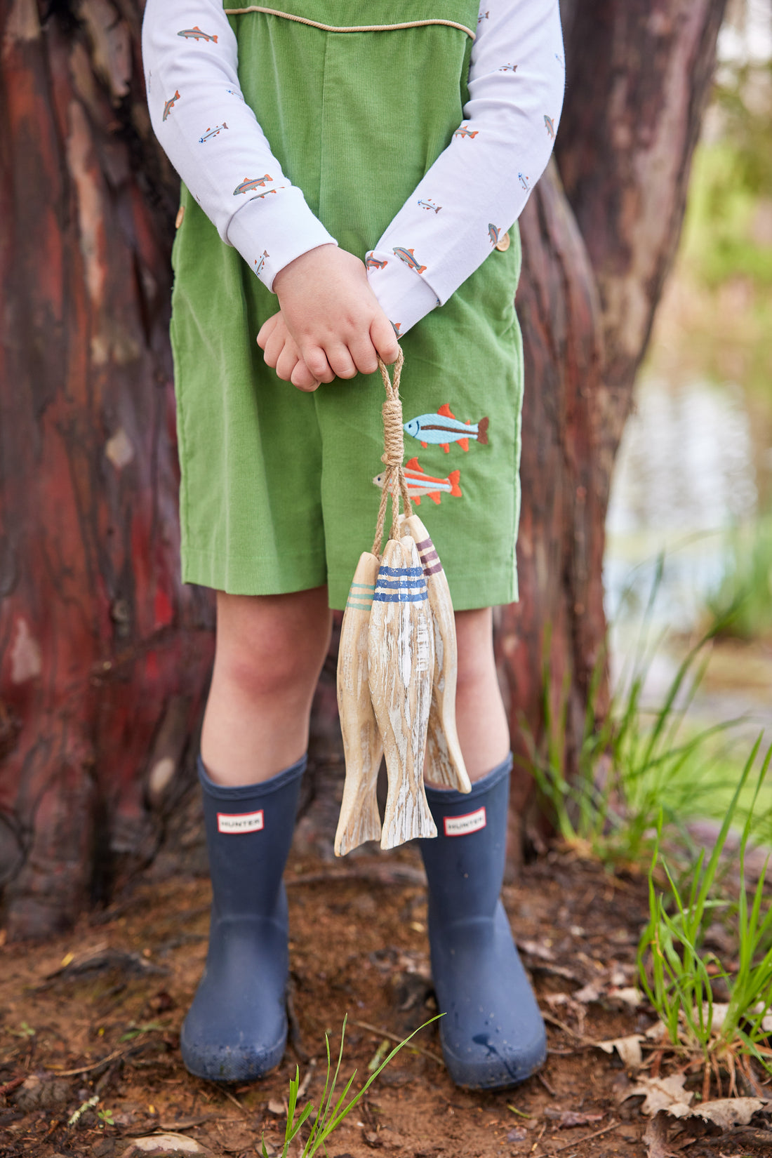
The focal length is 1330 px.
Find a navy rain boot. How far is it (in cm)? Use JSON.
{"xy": [477, 940], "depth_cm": 96.9}
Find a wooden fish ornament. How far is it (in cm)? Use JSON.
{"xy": [402, 686], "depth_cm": 83.9}
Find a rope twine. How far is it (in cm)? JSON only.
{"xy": [391, 456], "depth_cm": 85.0}
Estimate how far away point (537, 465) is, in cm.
124.2
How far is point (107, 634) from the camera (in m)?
1.162
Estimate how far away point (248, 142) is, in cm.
84.3
